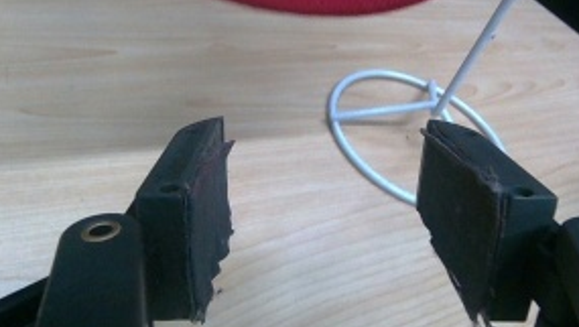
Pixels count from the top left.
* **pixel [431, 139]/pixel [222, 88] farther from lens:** pixel [222, 88]
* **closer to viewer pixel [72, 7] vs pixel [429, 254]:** pixel [429, 254]
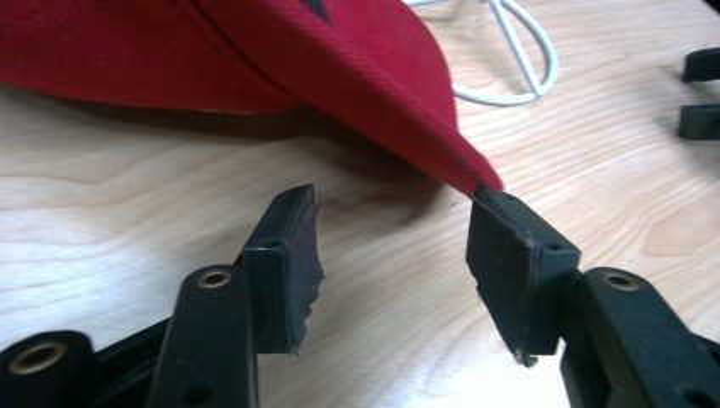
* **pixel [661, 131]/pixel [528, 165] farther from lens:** pixel [661, 131]
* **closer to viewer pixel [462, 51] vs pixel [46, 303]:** pixel [46, 303]
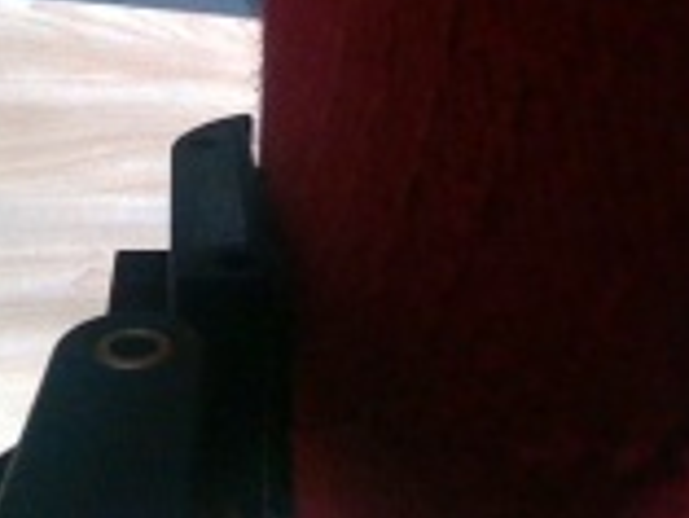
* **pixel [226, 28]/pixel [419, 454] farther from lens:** pixel [226, 28]
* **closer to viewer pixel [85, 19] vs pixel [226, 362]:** pixel [226, 362]
